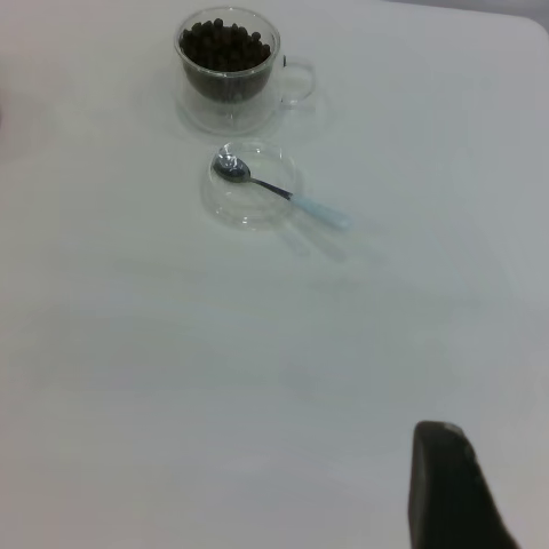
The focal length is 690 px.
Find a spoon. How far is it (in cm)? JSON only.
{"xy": [229, 166], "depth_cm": 59.5}
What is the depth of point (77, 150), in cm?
59.6
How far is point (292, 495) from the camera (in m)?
0.456
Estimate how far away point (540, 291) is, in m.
0.554
